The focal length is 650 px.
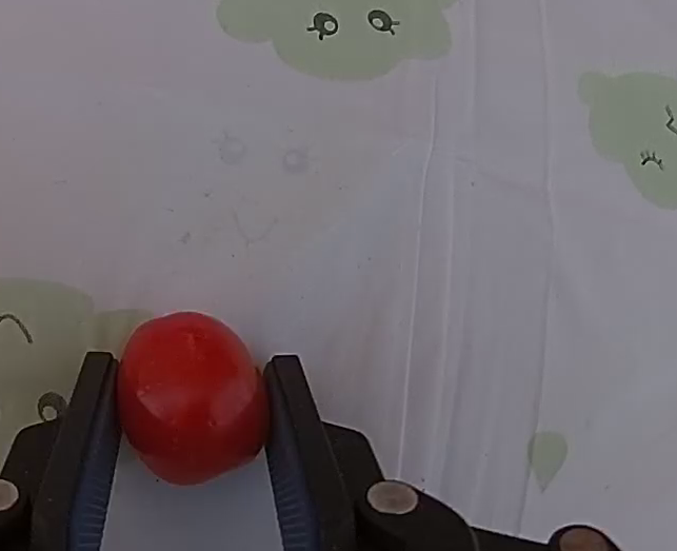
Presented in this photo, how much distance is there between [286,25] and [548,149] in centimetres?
7.5

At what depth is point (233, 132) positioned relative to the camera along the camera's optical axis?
5.52 inches

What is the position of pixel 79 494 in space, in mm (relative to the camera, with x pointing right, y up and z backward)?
(-34, -31, -81)

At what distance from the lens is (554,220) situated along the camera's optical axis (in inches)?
6.19

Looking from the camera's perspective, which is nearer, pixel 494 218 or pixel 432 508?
pixel 432 508

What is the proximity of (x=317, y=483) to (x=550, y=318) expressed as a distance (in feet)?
0.274

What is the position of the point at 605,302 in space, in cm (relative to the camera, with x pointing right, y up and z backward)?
(6.9, -0.8, -15.7)

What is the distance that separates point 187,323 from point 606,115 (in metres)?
0.131

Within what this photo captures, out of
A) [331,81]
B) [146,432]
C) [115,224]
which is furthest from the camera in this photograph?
[331,81]

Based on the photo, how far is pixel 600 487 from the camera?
0.145 m

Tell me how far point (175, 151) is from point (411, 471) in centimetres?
8.6

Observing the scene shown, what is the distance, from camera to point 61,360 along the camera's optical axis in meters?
0.119

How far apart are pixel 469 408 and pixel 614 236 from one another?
0.062 m

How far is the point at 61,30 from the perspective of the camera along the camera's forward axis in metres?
0.135

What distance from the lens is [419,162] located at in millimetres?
151

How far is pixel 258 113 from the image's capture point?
0.143 meters

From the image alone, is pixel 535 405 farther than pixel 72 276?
Yes

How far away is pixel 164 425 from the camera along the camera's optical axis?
106 millimetres

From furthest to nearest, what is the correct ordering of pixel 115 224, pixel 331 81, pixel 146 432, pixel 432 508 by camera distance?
pixel 331 81
pixel 115 224
pixel 146 432
pixel 432 508

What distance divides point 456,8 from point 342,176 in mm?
63

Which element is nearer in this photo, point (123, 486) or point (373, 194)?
point (123, 486)

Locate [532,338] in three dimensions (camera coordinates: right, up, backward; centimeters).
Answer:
(4.6, -1.5, -14.8)

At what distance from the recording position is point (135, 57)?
13.8cm
